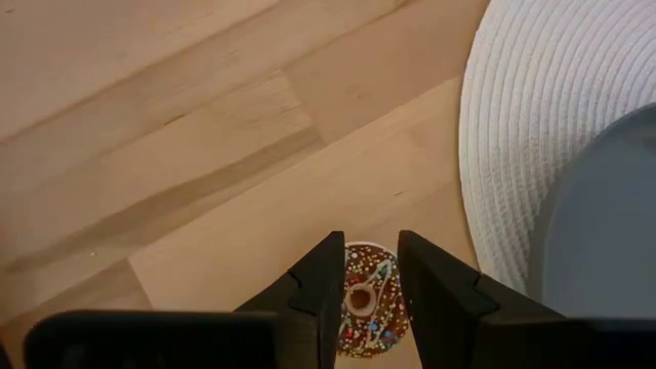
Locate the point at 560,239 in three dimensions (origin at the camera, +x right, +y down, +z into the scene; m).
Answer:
(0.113, 0.025, 0.161)

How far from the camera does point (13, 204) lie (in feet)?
0.479

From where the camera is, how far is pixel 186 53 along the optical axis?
0.550 feet

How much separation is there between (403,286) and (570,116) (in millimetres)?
168

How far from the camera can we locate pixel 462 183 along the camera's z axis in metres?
0.178

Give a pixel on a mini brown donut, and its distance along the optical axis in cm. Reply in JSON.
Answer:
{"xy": [364, 300], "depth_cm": 13.8}

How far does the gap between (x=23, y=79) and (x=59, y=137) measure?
33 mm

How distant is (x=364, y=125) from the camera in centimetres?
17.6

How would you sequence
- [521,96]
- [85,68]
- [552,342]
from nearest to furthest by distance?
[552,342] < [85,68] < [521,96]

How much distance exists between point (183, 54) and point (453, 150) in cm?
15.0

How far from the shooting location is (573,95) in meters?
0.195

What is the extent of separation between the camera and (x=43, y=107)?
0.154m

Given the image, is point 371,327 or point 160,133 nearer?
point 371,327

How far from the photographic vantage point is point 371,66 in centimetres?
18.2

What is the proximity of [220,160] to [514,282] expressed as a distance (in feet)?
0.532

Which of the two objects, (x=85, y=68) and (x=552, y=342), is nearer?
(x=552, y=342)

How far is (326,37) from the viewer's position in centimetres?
18.0

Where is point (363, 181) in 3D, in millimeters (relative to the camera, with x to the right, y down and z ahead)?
(17, -3, 171)
